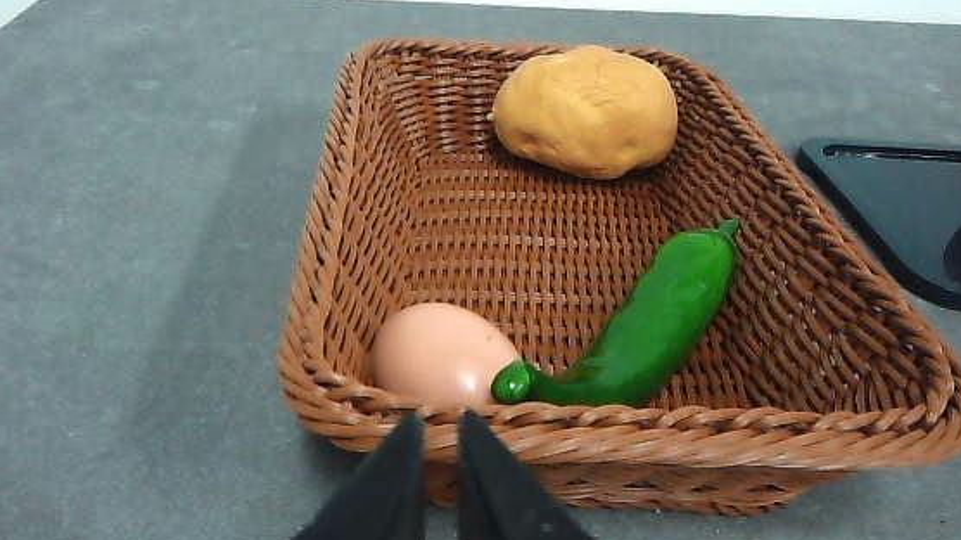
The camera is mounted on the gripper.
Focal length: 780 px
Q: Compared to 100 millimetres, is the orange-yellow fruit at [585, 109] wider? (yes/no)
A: No.
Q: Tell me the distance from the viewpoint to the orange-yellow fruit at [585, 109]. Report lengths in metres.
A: 0.374 metres.
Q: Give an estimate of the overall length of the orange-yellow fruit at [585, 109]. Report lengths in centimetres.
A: 9.3 centimetres.
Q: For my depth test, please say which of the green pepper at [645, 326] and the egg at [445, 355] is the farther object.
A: The green pepper.
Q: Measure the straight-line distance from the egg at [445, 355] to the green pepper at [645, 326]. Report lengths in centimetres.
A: 7.9 centimetres.
